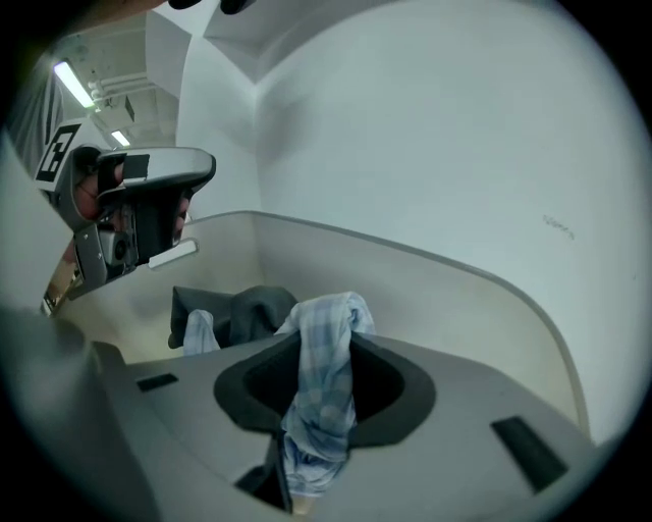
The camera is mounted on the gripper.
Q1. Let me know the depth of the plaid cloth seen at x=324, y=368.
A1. 9.1 cm

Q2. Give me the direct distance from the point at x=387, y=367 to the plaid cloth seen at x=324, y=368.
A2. 4.7 cm

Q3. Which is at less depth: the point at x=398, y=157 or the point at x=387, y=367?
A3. the point at x=387, y=367

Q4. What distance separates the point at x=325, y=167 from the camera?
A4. 23.2 cm

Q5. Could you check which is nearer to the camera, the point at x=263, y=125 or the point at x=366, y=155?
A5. the point at x=366, y=155

